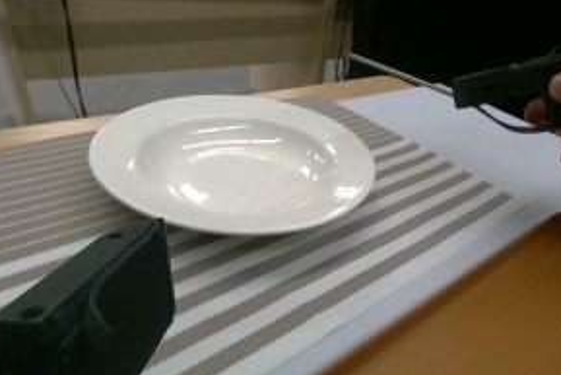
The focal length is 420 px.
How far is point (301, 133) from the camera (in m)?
0.389
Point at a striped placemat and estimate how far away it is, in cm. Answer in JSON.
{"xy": [16, 206], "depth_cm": 28.7}
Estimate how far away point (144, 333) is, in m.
0.080
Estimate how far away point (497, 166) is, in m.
0.465
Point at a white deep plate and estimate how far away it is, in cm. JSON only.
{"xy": [231, 164], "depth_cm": 36.3}
